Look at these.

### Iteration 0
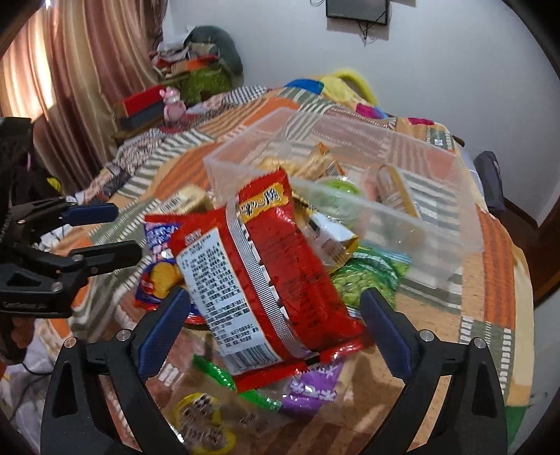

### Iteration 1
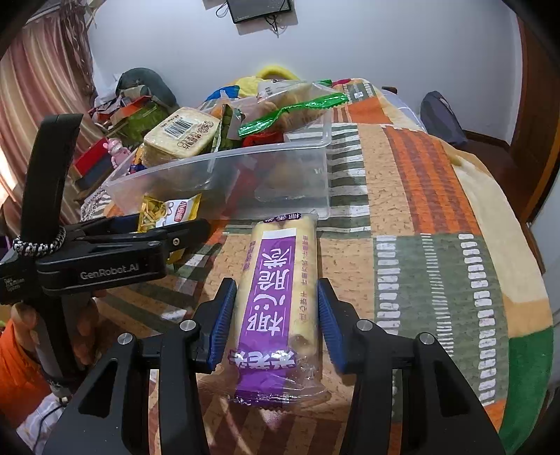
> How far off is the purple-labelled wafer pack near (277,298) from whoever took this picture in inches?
4.0
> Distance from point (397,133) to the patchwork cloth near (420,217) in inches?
5.6
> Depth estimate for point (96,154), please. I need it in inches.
33.1
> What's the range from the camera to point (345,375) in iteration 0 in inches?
4.7
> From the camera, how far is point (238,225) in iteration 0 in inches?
4.3
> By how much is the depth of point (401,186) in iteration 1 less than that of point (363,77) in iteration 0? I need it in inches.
36.4
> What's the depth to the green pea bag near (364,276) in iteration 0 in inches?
4.9
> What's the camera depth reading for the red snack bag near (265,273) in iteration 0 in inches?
3.9
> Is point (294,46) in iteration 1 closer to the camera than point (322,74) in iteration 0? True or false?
true
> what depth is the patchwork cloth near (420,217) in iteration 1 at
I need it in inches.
5.5
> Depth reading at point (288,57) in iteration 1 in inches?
43.9
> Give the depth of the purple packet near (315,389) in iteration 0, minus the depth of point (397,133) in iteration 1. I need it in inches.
-4.7
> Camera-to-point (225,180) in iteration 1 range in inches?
6.2
